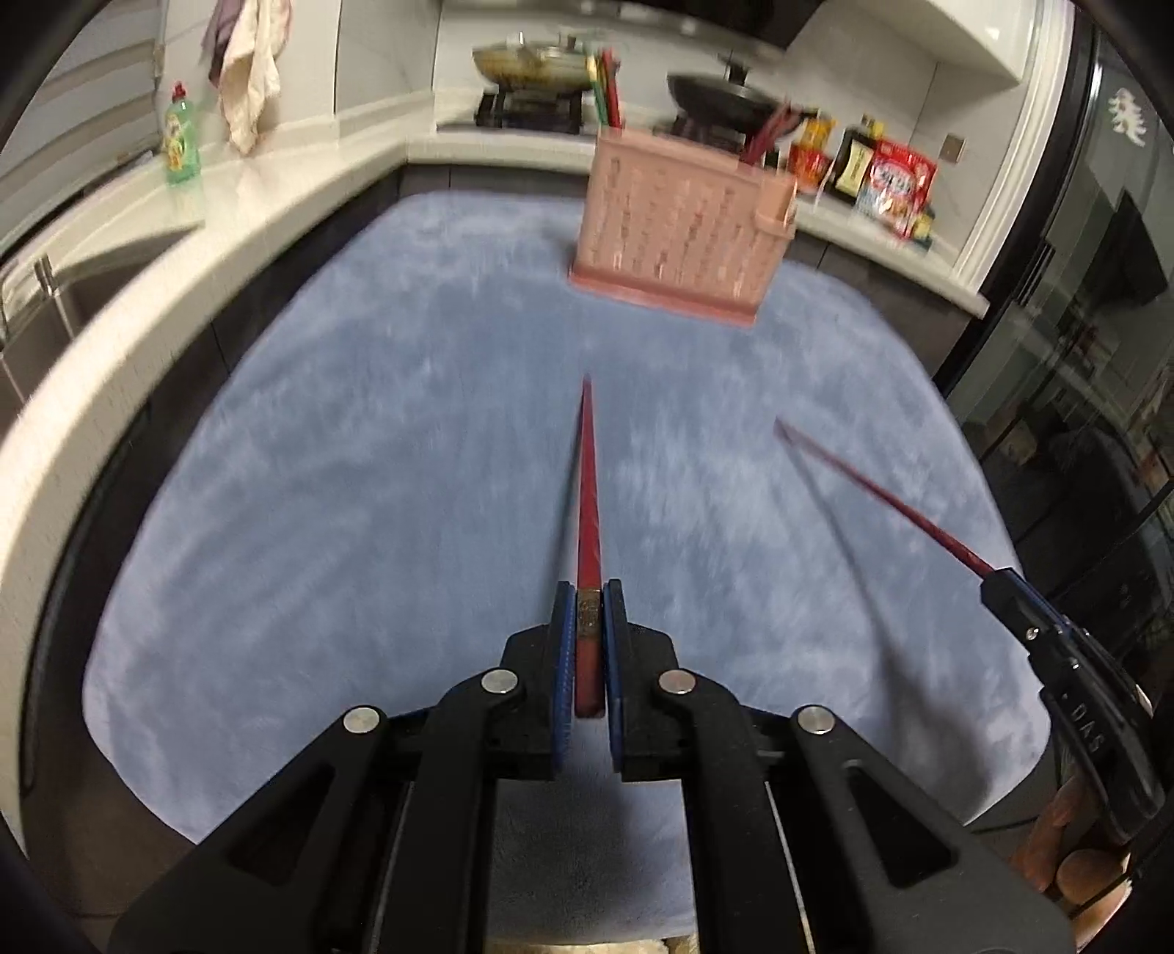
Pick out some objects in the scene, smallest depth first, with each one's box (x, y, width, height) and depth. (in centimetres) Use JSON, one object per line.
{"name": "pink plastic basket", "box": [570, 128, 226, 196], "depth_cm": 32.8}
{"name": "gas stove", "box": [474, 90, 109, 46], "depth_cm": 72.6}
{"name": "dark sauce bottle", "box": [825, 115, 59, 89], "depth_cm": 77.2}
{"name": "gas stove", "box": [653, 113, 92, 41], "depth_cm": 77.4}
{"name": "red seasoning packet", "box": [856, 139, 81, 99], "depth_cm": 77.9}

